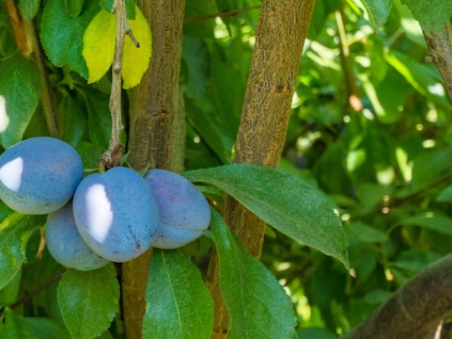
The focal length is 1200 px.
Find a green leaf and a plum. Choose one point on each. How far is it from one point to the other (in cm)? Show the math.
Green leaf: pixel (282, 203), depth ≈ 65.4 cm
Plum: pixel (116, 214), depth ≈ 59.8 cm
Difference across the image ≈ 8.8 cm
Depth difference = 65.4 - 59.8 = 5.6 cm
Total distance = √(difference across the image² + depth difference²) = √(8.8² + 5.6²) = 10.4 cm
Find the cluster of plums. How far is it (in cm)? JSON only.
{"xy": [98, 204], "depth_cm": 59.6}
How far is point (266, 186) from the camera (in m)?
0.662
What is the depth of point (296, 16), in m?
0.666
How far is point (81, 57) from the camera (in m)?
0.669
